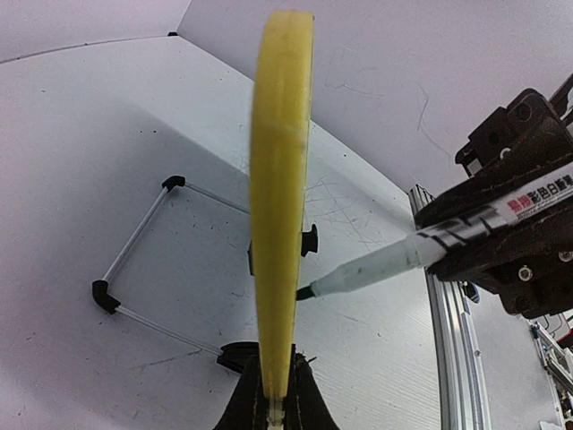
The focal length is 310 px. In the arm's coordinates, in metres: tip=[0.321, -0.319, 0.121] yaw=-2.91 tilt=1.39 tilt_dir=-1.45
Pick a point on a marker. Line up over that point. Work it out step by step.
Marker: pixel (424, 246)
Spot straight below the gripper: (185, 421)
Error right in the picture ≈ 0.012 m
Error up in the picture ≈ 0.011 m
Picture right, in the arm's axes = (cos(yaw), sin(yaw)) = (cos(-2.91), sin(-2.91)) = (-0.973, -0.230)
Picture up, in the arm's axes = (-sin(yaw), cos(yaw)) = (0.230, -0.973)
Move = error right * picture right + error up * picture up = 0.012 * (-0.973, -0.230) + 0.011 * (0.230, -0.973) = (-0.009, -0.013) m
Target = tip + move = (0.321, -0.319) + (-0.009, -0.013) = (0.312, -0.332) m
Length of the move = sqrt((-0.009)^2 + (-0.013)^2) = 0.016 m
Lined up before the move (within 0.02 m)? 0.016 < 0.02, so yes
